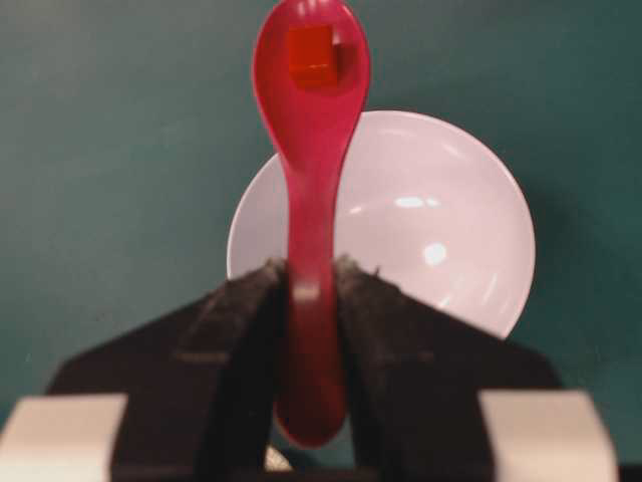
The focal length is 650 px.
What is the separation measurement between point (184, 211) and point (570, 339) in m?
0.246

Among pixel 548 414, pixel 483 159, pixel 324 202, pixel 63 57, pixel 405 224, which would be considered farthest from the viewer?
pixel 63 57

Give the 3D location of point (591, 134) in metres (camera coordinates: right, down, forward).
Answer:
(0.162, -0.068, 0.383)

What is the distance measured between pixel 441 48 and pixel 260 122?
0.128 metres

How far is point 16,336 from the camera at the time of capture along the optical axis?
419 millimetres

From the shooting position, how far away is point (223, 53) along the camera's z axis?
46.3 centimetres

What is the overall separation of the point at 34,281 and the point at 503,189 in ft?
0.995

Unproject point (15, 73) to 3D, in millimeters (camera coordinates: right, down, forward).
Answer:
(-231, -135, 499)

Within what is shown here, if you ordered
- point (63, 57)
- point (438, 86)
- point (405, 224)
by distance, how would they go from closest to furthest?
point (405, 224) → point (438, 86) → point (63, 57)

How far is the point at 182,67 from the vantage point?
466 millimetres

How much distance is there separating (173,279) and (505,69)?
9.72 inches

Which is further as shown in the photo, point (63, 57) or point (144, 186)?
point (63, 57)

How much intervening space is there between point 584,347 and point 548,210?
80 mm

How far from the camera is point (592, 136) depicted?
383mm

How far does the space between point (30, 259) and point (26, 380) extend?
8.1 centimetres

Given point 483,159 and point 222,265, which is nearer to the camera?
point 483,159

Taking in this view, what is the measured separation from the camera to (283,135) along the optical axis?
0.550 ft

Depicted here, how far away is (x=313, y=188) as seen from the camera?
164 mm

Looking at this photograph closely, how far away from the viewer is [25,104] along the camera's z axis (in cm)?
48.5

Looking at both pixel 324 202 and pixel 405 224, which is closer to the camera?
pixel 324 202

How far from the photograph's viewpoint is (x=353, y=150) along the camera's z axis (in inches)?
14.31

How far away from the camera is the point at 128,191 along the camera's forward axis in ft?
1.441

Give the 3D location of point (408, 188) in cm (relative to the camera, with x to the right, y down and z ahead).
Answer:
(5.3, -3.5, 37.6)
